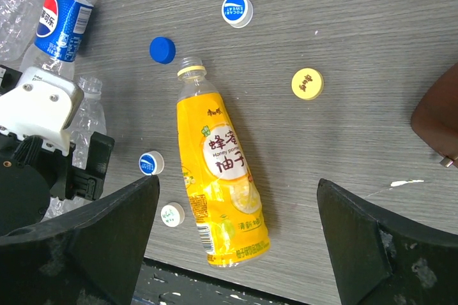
Nudging the white cap at (x=173, y=215) sideways with fingers on its left side in the camera's view: toward the gripper or away from the gripper?
A: toward the gripper B: away from the gripper
=> A
Turn the image a quarter turn anticlockwise: which of the yellow bottle at (x=220, y=186) or the blue cap at (x=161, y=46) is then nearer the right-hand edge?
A: the yellow bottle B: the blue cap
=> A
